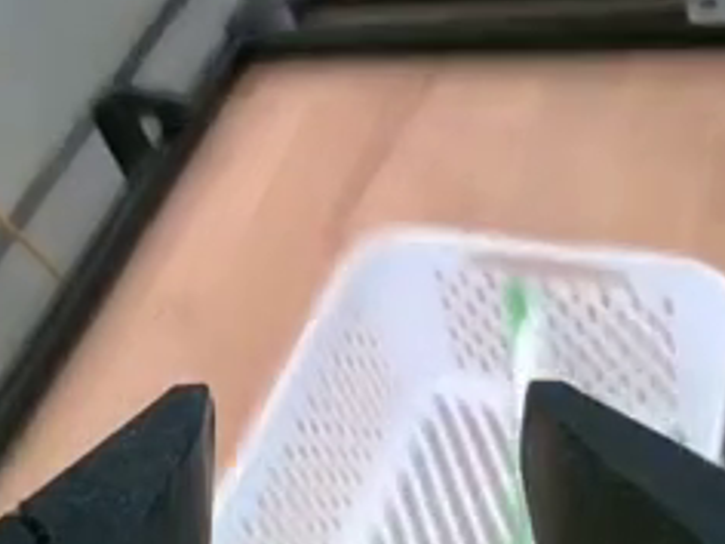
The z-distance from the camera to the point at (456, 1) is 633 millimetres.
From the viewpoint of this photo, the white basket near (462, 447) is 417 millimetres away.
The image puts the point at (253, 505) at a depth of 346 millimetres.
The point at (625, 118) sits 533 millimetres from the camera.
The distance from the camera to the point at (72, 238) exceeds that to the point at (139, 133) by 1355 millimetres.
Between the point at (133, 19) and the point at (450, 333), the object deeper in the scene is the point at (133, 19).
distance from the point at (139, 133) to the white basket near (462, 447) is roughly 317 millimetres
